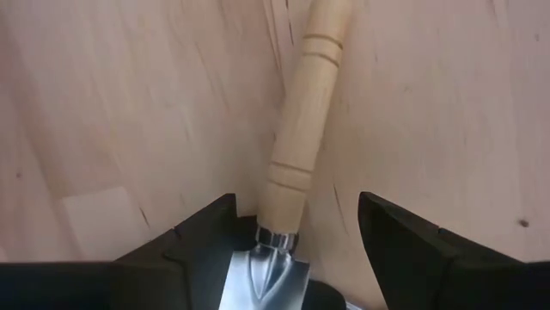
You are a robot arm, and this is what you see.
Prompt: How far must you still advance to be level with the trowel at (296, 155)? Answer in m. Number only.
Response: 0.007

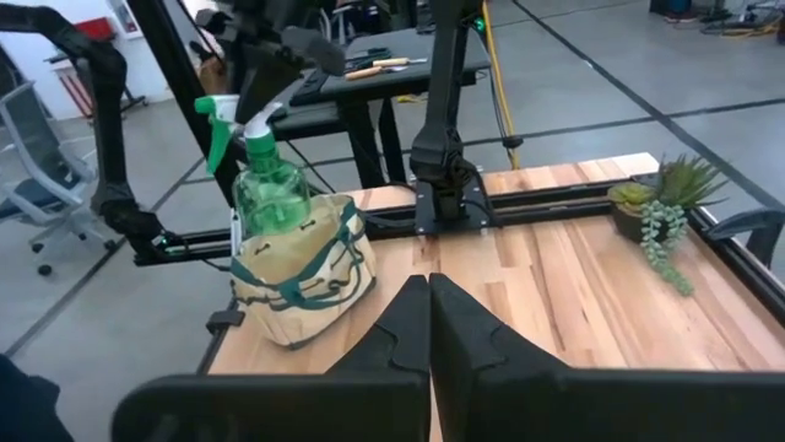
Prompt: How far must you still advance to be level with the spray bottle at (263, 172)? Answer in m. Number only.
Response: 0.336

